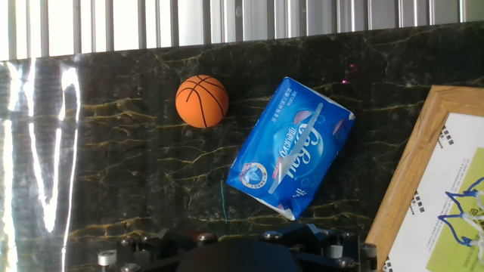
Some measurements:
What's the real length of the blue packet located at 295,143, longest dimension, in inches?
5.3 inches.

